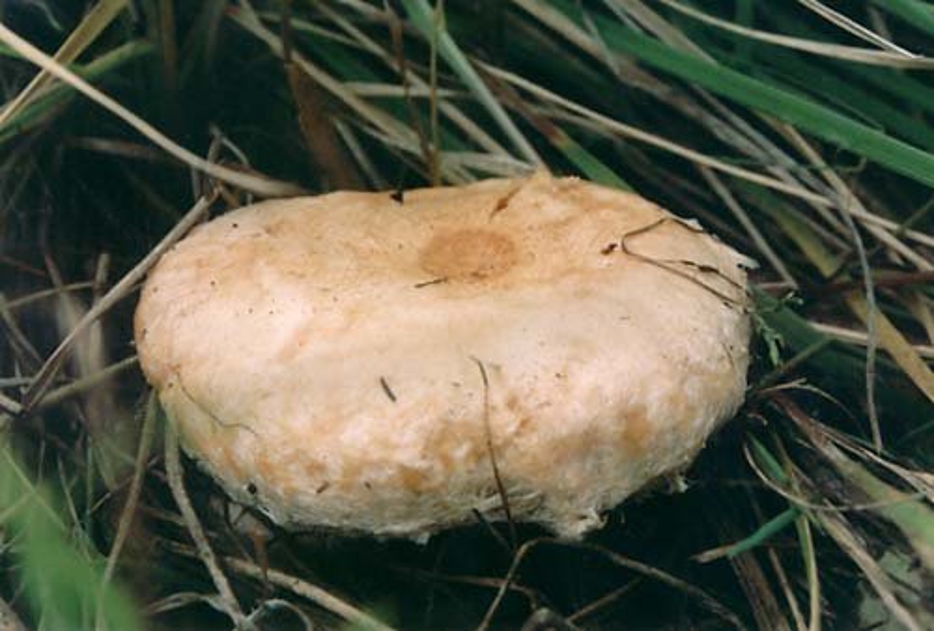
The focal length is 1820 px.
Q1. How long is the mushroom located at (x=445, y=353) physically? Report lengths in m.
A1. around 0.083 meters

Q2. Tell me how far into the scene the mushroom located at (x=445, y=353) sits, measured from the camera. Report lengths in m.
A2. around 0.244 meters

